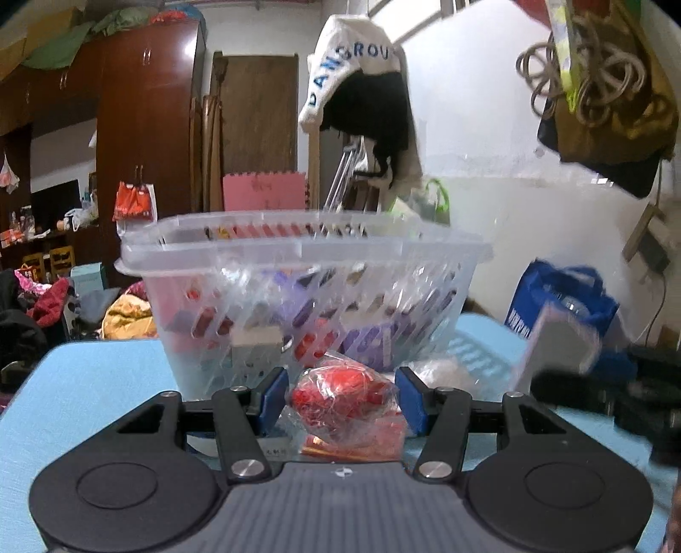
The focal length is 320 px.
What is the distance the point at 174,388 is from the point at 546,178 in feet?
2.85

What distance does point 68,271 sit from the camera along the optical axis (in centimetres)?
177.1

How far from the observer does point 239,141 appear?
2.40 metres

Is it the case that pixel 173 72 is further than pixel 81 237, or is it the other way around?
pixel 81 237

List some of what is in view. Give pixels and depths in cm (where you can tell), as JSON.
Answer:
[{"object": "blue shopping bag", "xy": [566, 294], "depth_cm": 61.4}, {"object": "red flat packet", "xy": [362, 451]}, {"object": "blurred pale box", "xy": [558, 340], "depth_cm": 11.4}, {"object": "light blue tabletop", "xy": [85, 383], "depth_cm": 21.4}, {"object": "translucent slotted plastic basket", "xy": [298, 251], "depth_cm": 17.5}]

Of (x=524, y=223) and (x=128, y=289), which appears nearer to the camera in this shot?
(x=524, y=223)

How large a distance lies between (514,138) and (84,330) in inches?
60.42

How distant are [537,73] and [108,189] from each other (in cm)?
251.7

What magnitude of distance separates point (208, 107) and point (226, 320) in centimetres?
272.3

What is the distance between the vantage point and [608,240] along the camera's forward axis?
1.639 feet

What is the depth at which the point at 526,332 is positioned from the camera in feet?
1.99

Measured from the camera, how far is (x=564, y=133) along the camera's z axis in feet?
1.24

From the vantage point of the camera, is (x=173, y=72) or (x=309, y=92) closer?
(x=309, y=92)

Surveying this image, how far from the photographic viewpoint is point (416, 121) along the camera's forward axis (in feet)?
3.80

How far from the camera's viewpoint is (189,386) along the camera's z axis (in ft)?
0.68

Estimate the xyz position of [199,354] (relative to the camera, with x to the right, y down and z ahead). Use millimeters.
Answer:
(-94, 34, 194)

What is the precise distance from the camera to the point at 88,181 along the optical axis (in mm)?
1959

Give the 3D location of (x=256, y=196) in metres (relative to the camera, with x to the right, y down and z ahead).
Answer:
(-0.719, -0.900, 2.538)
